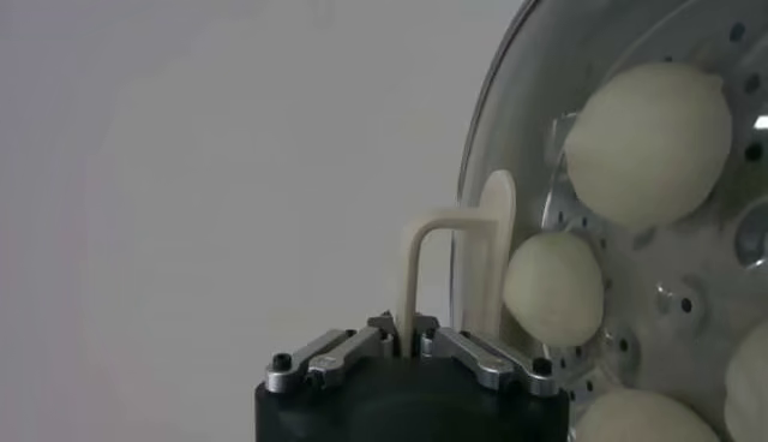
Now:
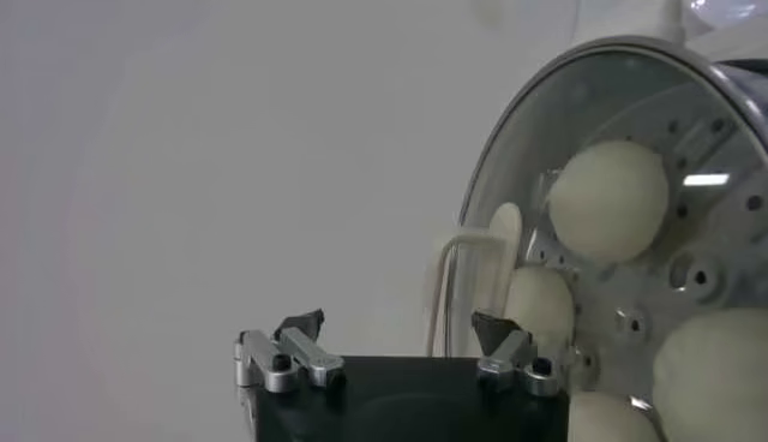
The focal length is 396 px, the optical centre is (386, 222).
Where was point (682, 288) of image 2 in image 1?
[758, 262]
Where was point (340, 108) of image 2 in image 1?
[317, 64]
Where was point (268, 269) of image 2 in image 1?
[260, 252]
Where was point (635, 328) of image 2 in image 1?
[686, 309]
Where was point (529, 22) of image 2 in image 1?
out of view
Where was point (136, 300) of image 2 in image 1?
[126, 297]
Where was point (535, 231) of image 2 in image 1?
[551, 189]
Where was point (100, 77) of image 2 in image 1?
[41, 56]
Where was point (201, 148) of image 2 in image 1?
[168, 126]
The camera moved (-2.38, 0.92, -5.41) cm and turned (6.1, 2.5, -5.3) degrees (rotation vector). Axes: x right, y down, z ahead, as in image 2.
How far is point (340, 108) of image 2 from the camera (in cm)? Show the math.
In image 1: (317, 64)
Lens distortion: small
With the camera's turn undone = (317, 64) rotated by (-6.1, -2.5, 5.3) degrees = (315, 104)
Disparity in x = 315 - 340 = -25 px
Pixels from centre = 315 - 386 = -71 px
Depth = (focal length · move right - pixels from centre · move ahead) / disparity = (396 · (-2.38) - (-71) · (-5.41)) / (-25) = (-942.48 - 384.11) / (-25) = -1326.59 / (-25) = 53.1 cm
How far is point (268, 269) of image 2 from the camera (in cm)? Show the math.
In image 1: (260, 252)
Lens distortion: small
With the camera's turn undone = (260, 252) rotated by (-6.1, -2.5, 5.3) degrees = (235, 283)
Disparity in x = 235 - 268 = -33 px
Pixels from centre = 235 - 386 = -151 px
Depth = (focal length · move right - pixels from centre · move ahead) / disparity = (396 · (-2.38) - (-151) · (-5.41)) / (-33) = (-942.48 - 816.91) / (-33) = -1759.39 / (-33) = 53.3 cm
